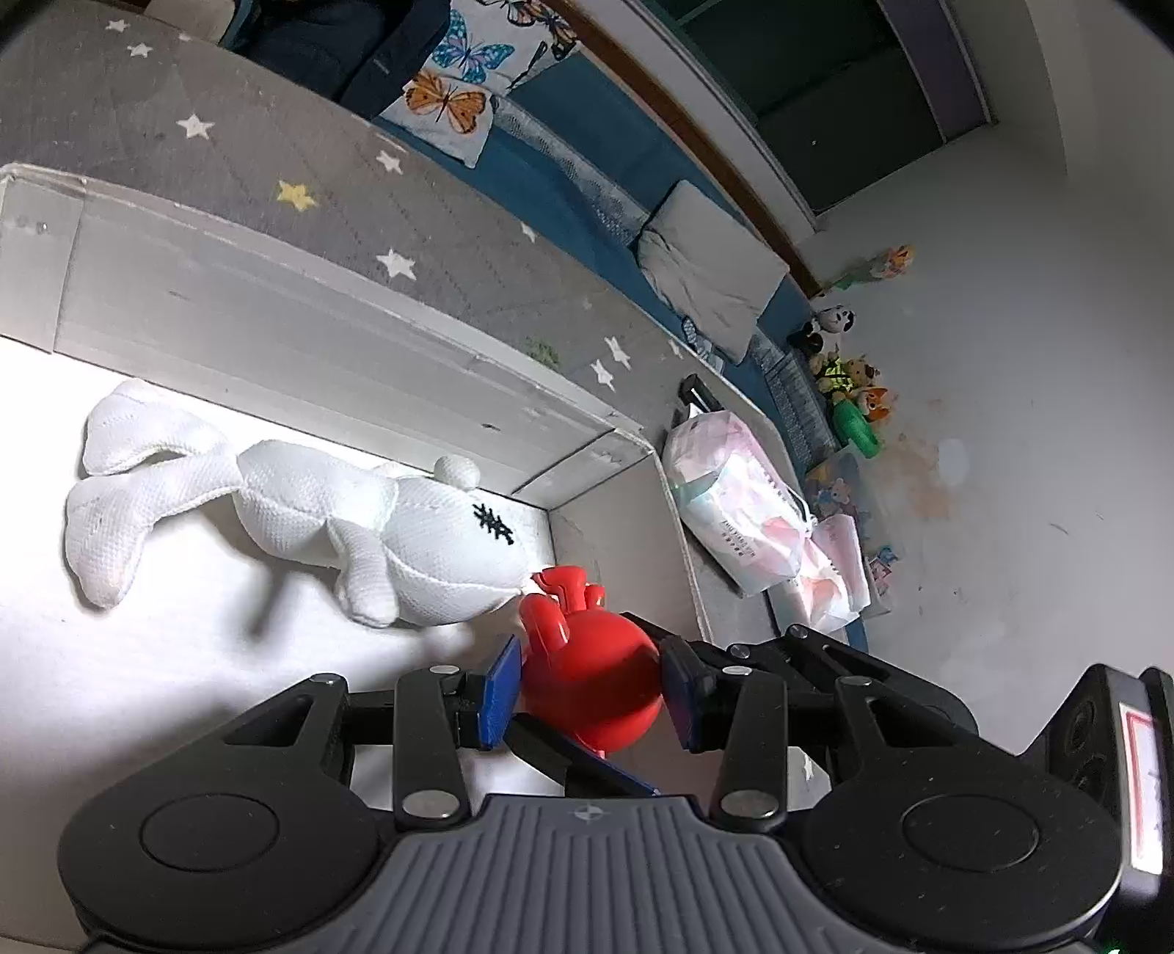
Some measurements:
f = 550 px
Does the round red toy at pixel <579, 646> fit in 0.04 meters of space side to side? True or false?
False.
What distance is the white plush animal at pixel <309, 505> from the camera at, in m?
The white plush animal at pixel <309, 505> sits about 0.141 meters away.
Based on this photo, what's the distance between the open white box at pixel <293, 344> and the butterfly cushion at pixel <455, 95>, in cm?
About 130.2 centimeters, straight-line.
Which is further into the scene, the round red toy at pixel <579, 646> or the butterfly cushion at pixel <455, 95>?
The farther one is the butterfly cushion.
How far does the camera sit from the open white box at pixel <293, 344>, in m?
It's 0.149 meters away.
